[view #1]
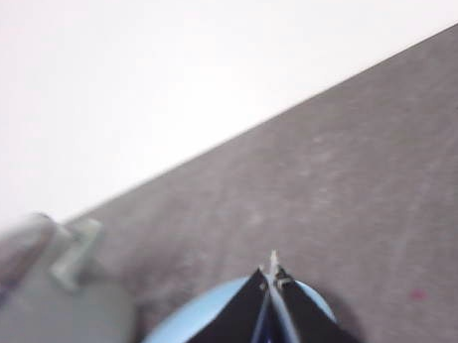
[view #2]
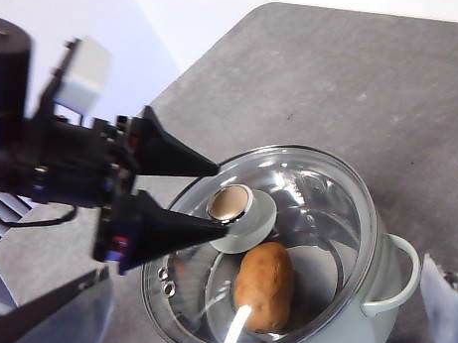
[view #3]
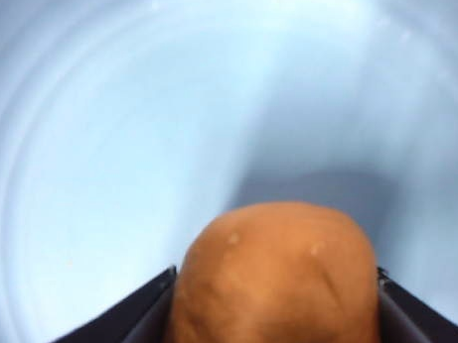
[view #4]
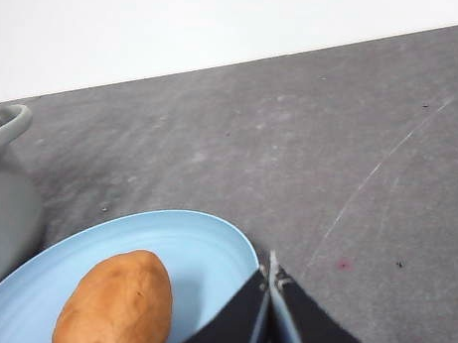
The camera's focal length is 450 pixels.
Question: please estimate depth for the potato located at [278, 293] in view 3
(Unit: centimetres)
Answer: 8.7cm

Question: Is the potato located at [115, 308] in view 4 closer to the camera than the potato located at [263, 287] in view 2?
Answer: yes

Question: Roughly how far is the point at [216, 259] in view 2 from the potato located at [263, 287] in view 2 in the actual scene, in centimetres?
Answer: 11.7cm

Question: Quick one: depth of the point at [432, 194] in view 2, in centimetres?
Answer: 52.8cm

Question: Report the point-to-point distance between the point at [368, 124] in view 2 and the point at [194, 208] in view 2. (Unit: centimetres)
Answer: 31.2cm

